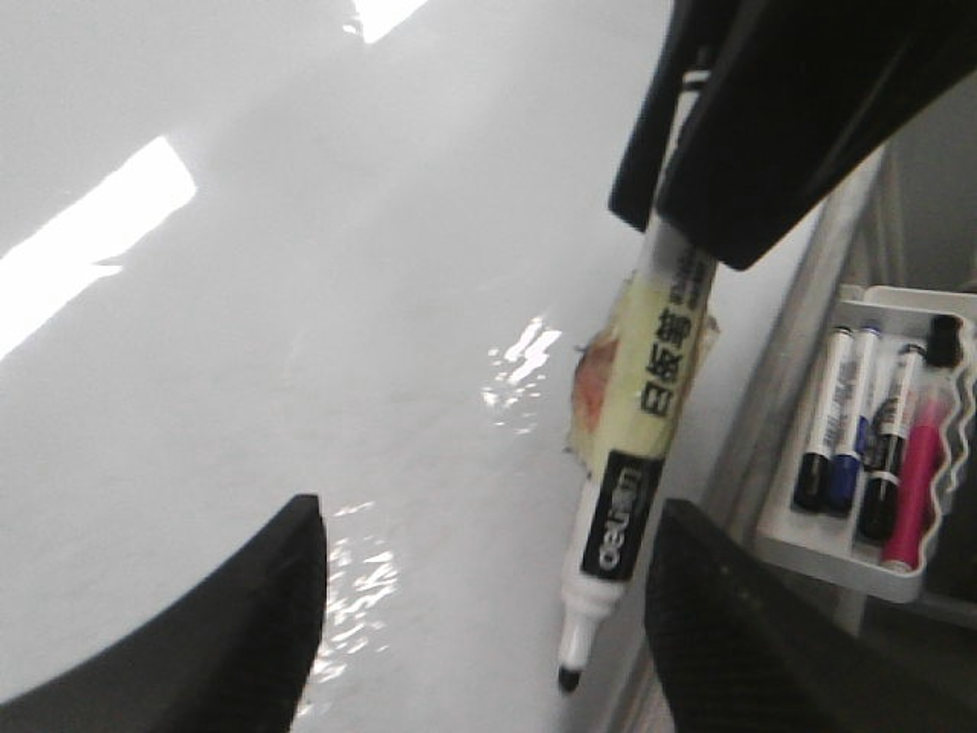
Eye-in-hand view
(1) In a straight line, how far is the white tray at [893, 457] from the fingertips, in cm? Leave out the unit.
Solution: 38.2
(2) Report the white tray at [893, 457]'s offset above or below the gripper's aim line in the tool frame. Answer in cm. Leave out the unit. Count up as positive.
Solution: -14.0
